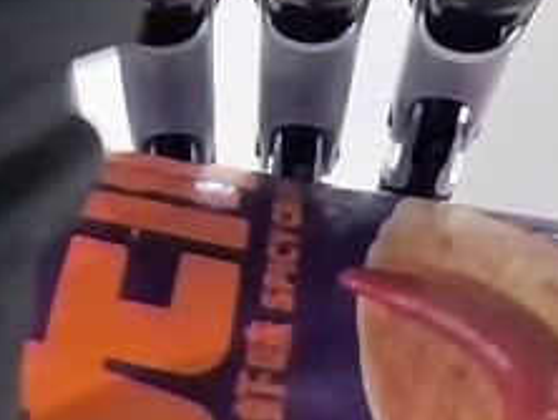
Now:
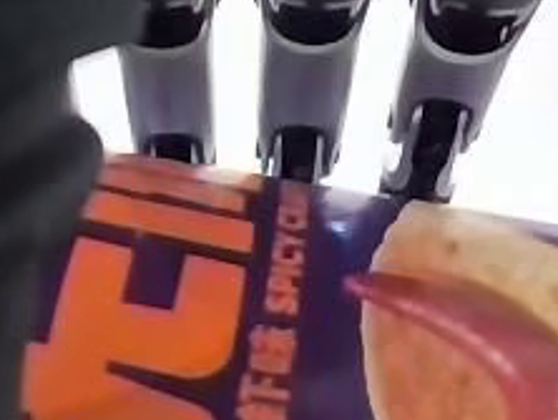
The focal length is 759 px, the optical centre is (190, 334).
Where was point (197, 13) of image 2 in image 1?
on the gripper
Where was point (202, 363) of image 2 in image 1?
moved
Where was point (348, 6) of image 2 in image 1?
on the gripper
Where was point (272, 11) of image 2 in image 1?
on the gripper
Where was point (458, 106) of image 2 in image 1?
on the gripper
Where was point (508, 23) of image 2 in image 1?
on the gripper
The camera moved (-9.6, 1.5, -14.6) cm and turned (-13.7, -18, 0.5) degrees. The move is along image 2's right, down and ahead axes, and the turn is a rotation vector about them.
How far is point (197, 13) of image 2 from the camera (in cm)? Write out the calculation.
Match in image 1: it moves with the camera, so can't triangulate
Estimated depth ≈ 11.1 cm
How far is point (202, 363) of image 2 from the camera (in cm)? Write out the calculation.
Match in image 1: it moved, so can't triangulate
Estimated depth ≈ 9.2 cm
